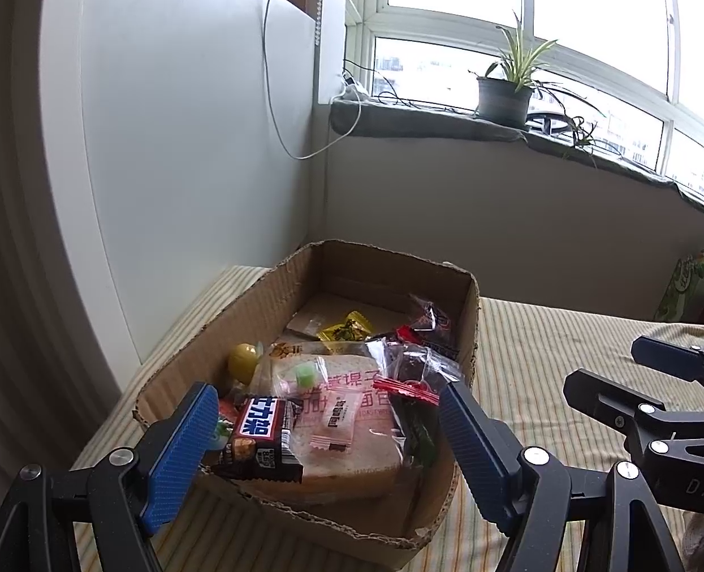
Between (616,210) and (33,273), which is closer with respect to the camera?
(33,273)

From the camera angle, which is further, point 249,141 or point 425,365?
point 249,141

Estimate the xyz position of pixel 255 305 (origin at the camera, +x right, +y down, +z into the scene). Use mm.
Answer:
(-78, 16, 275)

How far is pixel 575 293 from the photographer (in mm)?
814

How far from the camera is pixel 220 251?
0.415m

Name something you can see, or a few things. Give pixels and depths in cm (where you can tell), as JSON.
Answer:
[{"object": "bagged bread slice", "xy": [353, 426], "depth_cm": 18.1}, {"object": "open cardboard box", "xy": [469, 313]}, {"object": "potted plant", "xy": [505, 87], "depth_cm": 67.1}, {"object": "green bag", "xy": [686, 279]}, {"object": "yellow ball", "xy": [243, 361], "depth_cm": 23.1}, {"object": "dark chocolate bar", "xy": [262, 435], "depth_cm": 13.9}]

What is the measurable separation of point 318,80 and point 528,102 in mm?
514

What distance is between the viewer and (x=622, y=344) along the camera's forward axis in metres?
0.339

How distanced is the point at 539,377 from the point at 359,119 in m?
0.638

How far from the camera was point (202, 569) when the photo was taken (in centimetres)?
13.0

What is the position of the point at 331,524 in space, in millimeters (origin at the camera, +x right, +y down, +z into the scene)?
(-7, 96, 117)

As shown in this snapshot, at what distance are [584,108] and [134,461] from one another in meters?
1.837

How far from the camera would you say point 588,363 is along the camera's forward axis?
310 mm

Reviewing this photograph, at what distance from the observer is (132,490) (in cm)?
5.8

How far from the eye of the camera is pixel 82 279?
0.185m

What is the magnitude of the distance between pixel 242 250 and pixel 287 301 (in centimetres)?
19.9

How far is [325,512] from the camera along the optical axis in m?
0.172

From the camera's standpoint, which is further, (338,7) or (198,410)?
(338,7)
